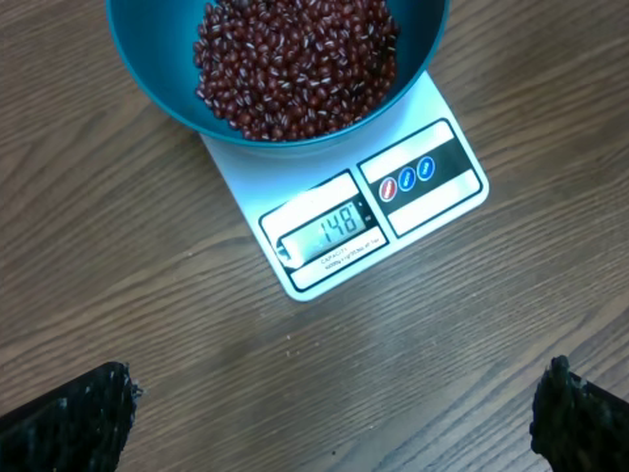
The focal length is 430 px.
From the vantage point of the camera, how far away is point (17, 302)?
30.0 centimetres

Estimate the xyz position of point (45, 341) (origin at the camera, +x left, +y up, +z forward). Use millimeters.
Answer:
(181, -71, 296)

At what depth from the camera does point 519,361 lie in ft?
0.91

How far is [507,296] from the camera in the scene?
0.28 m

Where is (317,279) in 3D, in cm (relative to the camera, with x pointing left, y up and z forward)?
(-0.3, -2.8, 27.5)

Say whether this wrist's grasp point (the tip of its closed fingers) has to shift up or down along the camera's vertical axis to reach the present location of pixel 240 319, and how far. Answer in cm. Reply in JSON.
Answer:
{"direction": "down", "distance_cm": 2.2}

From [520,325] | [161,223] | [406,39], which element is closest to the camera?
[406,39]

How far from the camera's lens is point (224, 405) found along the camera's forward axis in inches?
11.18

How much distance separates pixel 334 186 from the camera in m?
0.28

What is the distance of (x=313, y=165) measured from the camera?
0.909 ft

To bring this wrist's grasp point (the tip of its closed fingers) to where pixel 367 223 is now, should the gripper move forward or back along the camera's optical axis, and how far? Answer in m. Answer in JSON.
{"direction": "forward", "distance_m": 0.181}

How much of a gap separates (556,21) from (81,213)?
0.37m

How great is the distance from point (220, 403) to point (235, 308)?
2.45 inches

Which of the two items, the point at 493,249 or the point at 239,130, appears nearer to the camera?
the point at 239,130

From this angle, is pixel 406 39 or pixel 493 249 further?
pixel 493 249

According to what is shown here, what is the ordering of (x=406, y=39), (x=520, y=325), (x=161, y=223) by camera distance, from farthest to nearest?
(x=161, y=223) > (x=520, y=325) > (x=406, y=39)

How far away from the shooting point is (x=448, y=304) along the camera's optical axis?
0.930ft

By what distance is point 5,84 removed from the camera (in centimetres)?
32.0

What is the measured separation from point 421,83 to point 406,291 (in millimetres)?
140

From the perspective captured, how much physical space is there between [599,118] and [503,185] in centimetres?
8.8

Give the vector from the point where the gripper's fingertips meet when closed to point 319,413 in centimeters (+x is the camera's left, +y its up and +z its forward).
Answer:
(0.2, -8.3, 18.5)

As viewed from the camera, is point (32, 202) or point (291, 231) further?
point (32, 202)

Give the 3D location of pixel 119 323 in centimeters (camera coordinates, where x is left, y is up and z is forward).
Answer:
(13.1, -5.9, 29.4)

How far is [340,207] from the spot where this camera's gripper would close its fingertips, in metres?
0.19

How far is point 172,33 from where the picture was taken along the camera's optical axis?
25.3 centimetres

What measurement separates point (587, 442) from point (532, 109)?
0.28 m

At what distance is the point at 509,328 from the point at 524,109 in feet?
0.51
